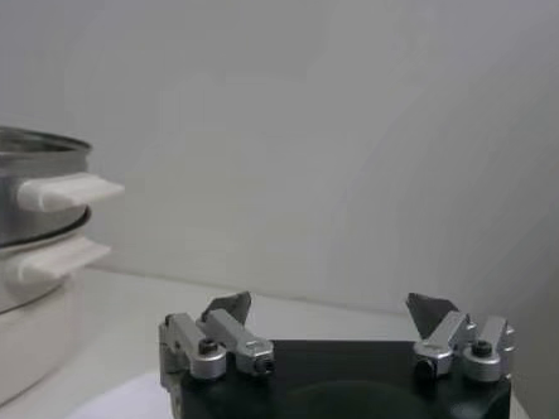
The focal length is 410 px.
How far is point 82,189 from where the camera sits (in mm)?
359

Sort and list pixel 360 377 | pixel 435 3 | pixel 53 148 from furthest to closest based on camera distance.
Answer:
1. pixel 435 3
2. pixel 53 148
3. pixel 360 377

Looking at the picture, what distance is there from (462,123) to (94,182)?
47.9 centimetres

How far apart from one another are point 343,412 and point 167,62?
0.600 metres

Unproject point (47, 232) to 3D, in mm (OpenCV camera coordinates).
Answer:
(-198, 20, 369)

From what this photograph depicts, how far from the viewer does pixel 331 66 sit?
587 mm

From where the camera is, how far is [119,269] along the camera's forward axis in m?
0.697

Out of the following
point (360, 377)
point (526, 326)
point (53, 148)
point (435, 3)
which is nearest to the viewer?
point (360, 377)

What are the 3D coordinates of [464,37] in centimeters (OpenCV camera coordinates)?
(25.9, -24.0, 55.2)

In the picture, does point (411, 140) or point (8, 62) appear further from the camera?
point (8, 62)

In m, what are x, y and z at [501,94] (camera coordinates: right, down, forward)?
(0.314, -0.163, 0.557)

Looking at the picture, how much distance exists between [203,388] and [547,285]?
2.070 ft

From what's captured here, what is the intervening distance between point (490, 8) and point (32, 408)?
2.279 ft

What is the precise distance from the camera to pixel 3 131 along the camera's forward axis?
51.1cm

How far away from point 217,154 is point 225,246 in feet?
0.475

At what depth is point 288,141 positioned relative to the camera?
61.6 cm

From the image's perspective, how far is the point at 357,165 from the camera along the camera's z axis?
0.606 m

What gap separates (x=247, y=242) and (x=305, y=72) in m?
0.272

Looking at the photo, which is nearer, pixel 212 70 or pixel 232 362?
pixel 232 362

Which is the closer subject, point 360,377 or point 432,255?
point 360,377

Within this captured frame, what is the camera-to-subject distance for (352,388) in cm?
13.7

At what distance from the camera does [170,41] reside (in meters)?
0.616

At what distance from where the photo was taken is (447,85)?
56.6cm
